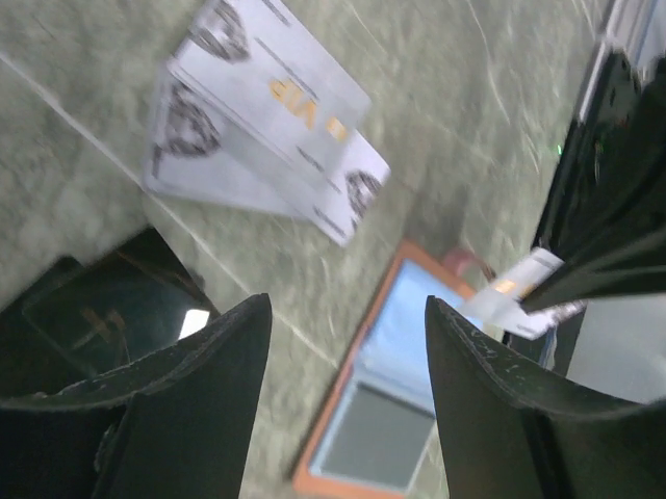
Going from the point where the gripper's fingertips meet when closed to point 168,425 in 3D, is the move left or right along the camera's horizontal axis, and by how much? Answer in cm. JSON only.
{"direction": "left", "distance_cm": 3.1}

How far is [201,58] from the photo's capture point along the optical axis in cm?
18.7

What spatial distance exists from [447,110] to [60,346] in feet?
0.80

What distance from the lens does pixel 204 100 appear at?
0.626 feet

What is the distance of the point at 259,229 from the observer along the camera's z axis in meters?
0.22

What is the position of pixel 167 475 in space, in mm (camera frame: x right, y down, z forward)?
(-27, 37, 74)

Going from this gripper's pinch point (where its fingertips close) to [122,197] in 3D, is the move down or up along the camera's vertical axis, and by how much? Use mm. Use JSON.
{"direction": "up", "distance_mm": 40}

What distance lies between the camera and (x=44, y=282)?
17.0 cm

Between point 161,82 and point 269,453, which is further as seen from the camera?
point 269,453

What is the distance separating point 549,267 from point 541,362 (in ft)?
0.72

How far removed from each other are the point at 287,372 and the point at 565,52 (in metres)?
0.34

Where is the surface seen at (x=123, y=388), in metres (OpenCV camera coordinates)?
(-0.034, 0.023, 0.075)

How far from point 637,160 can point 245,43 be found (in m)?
0.17

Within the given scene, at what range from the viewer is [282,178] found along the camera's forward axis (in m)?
0.22

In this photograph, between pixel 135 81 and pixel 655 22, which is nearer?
pixel 135 81

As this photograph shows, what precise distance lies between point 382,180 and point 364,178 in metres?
0.01

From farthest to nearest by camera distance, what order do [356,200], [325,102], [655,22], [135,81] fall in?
[655,22]
[356,200]
[325,102]
[135,81]

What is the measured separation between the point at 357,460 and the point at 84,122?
22.6cm

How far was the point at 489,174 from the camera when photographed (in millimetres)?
321

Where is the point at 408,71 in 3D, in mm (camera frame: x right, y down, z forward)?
(45, -106, 264)

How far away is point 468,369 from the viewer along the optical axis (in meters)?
0.09

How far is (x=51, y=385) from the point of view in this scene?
174mm

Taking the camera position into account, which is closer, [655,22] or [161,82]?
[161,82]

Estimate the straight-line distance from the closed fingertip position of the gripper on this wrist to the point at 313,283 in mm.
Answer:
98

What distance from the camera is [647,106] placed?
0.17 m

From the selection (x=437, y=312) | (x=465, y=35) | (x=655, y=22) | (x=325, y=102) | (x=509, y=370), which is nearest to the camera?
(x=509, y=370)

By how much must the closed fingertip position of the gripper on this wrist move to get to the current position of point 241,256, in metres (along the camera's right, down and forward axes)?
(-0.048, -0.015, 0.071)
